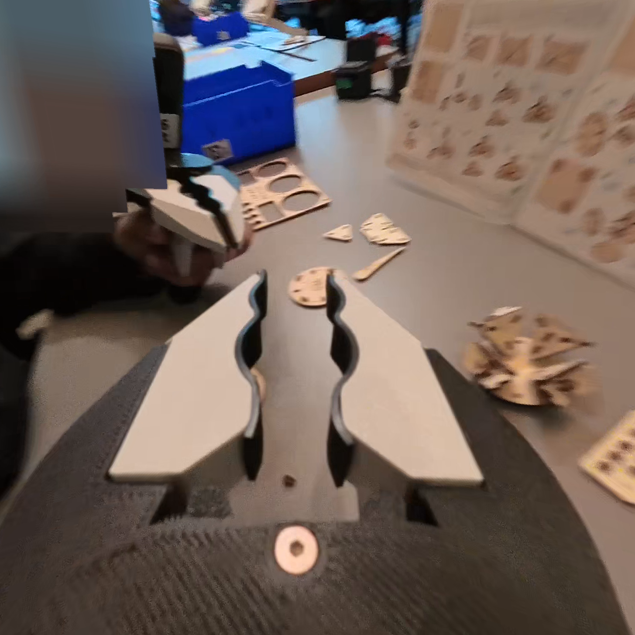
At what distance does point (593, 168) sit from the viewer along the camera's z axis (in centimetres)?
28.2

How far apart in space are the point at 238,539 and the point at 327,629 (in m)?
0.016

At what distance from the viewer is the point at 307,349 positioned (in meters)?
0.275

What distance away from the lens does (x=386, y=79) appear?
0.779m

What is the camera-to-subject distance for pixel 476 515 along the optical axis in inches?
2.38

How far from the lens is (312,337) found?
0.928ft

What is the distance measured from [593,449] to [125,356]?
331mm

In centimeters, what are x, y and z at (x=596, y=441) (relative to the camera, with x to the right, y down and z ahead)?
(15.1, 6.7, 20.4)

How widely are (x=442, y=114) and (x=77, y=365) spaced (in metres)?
0.433

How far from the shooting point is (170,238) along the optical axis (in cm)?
25.5

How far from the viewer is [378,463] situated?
0.069 meters

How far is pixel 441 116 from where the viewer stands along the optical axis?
1.226 feet

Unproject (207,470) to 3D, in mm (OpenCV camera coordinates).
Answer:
(-21, 28, 65)

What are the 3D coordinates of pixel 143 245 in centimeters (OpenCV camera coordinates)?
(-14.4, -5.9, 27.8)

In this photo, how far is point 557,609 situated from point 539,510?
0.046 ft

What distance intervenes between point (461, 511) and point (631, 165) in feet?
1.046

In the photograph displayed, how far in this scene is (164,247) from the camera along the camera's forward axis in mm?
277

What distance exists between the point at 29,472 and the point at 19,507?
9.45 inches
